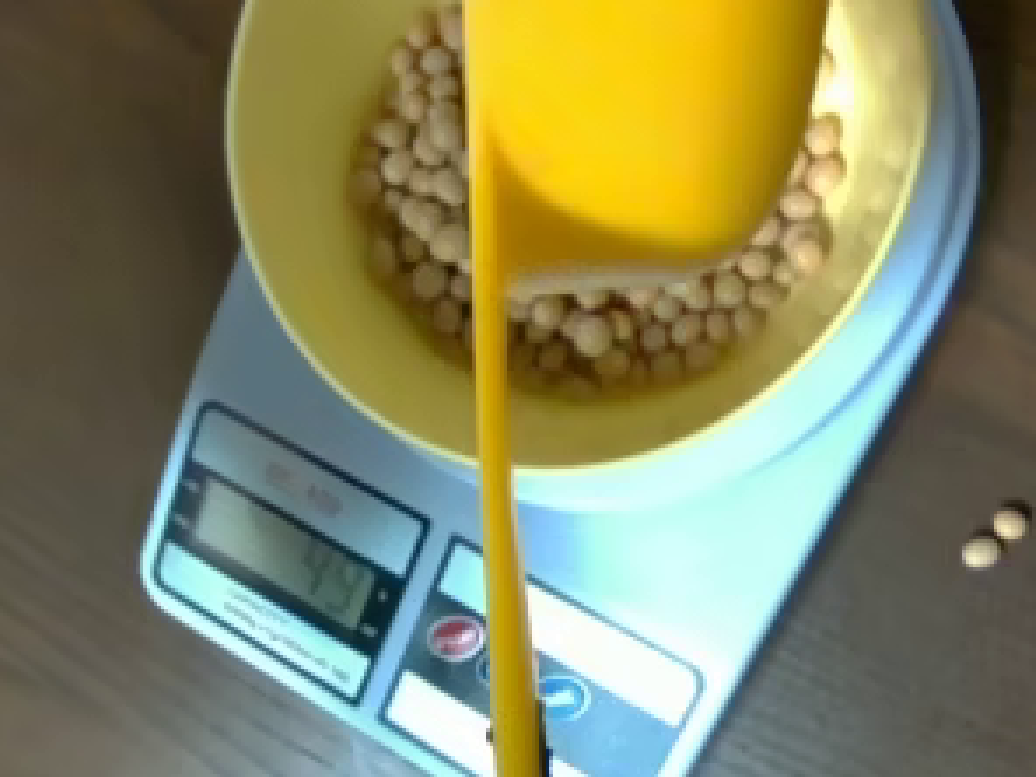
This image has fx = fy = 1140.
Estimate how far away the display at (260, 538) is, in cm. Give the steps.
Physical span: about 5.2 cm
Endpoints: (200, 501), (366, 604)
Apparent span = sqrt((366 - 200)^2 + (604 - 501)^2) = 195 px
Distance from the camera = focal length * physical span / apparent span = 1140 * 5.2 / 195 = 30.4 cm
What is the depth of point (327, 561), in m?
0.283
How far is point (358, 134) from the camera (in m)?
0.227
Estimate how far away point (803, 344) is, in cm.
18.3
